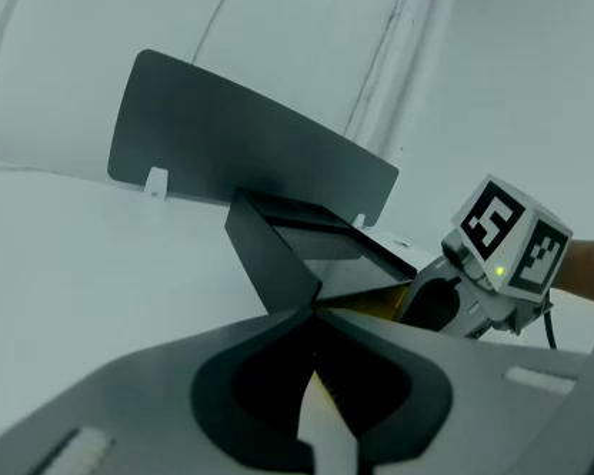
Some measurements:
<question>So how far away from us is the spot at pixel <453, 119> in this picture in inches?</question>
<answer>roughly 26.1 in</answer>
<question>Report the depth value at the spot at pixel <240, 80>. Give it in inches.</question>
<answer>roughly 16.9 in</answer>
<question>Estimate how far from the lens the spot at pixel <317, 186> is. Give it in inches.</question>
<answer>roughly 21.8 in</answer>
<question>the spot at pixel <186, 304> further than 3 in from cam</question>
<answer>yes</answer>
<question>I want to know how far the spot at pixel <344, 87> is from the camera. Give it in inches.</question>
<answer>roughly 22.6 in</answer>
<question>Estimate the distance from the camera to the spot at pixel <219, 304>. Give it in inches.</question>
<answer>roughly 8.6 in</answer>
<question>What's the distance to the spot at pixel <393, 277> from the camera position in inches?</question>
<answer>roughly 11.4 in</answer>
